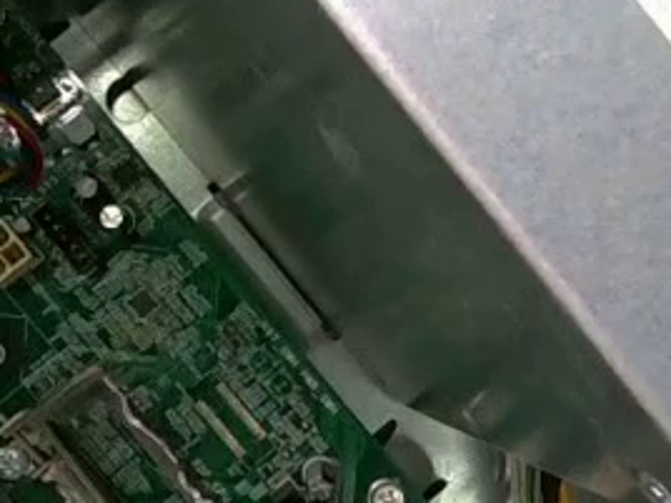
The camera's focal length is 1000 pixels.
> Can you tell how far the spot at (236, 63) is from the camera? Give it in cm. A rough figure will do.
The spot at (236, 63) sits about 11 cm away.
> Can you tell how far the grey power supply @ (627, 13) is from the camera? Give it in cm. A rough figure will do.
The grey power supply @ (627, 13) sits about 7 cm away.
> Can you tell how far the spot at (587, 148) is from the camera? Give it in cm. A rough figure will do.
The spot at (587, 148) sits about 7 cm away.
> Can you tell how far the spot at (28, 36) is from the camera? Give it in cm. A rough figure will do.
The spot at (28, 36) sits about 21 cm away.
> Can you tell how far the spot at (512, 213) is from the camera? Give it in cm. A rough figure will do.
The spot at (512, 213) sits about 7 cm away.
